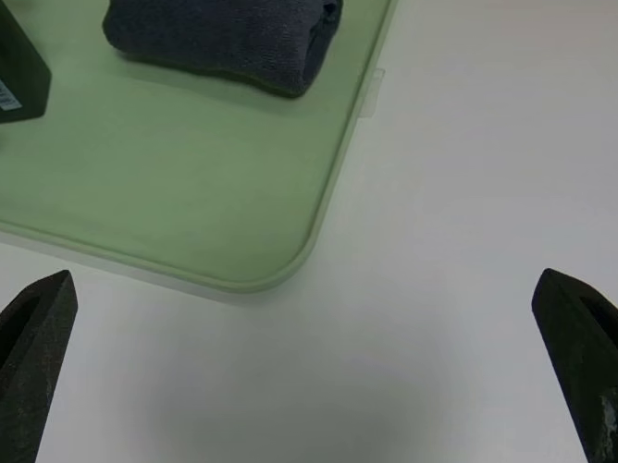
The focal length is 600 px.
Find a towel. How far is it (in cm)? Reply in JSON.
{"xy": [248, 28], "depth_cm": 27.7}
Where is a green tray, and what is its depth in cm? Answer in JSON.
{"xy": [169, 171], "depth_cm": 30.8}
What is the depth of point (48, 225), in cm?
31.0
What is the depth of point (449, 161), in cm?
28.4
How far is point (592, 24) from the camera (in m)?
0.295
